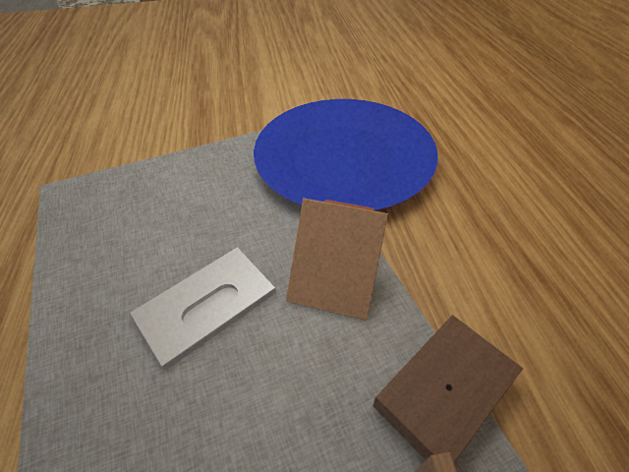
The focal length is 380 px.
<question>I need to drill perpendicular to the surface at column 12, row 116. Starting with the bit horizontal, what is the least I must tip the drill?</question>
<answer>90°</answer>
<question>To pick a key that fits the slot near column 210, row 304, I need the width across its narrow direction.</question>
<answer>2.1 centimetres</answer>
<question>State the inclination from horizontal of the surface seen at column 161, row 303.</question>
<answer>0°</answer>
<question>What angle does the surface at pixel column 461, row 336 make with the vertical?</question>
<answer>90°</answer>
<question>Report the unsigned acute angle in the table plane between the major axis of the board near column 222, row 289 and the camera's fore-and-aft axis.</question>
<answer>51°</answer>
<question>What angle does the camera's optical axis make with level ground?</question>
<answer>50°</answer>
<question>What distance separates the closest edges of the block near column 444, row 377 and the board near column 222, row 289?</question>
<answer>12.2 centimetres</answer>
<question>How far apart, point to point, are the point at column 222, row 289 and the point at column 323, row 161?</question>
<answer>19.8 centimetres</answer>
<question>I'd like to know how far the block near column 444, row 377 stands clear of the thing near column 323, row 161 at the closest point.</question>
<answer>12.6 centimetres</answer>
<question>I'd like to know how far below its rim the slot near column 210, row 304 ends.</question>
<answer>0.6 centimetres</answer>
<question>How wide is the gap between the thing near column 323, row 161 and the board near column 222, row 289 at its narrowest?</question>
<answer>7.2 centimetres</answer>
